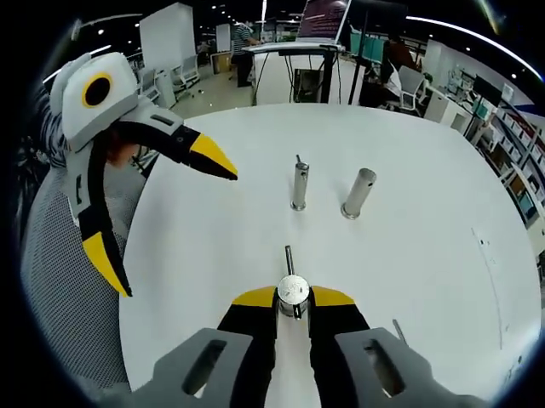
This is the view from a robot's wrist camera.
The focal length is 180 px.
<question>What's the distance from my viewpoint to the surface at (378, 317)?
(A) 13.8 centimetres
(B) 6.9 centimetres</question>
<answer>(A) 13.8 centimetres</answer>
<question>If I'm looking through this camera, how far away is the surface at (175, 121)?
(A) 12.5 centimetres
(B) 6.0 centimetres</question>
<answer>(A) 12.5 centimetres</answer>
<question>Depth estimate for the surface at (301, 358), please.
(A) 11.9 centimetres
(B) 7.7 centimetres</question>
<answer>(A) 11.9 centimetres</answer>
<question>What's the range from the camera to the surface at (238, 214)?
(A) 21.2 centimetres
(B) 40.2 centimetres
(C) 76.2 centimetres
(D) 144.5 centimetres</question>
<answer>(A) 21.2 centimetres</answer>
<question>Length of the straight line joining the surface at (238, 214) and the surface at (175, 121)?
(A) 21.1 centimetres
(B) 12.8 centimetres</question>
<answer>(B) 12.8 centimetres</answer>
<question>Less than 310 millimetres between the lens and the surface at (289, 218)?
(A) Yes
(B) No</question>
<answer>(A) Yes</answer>
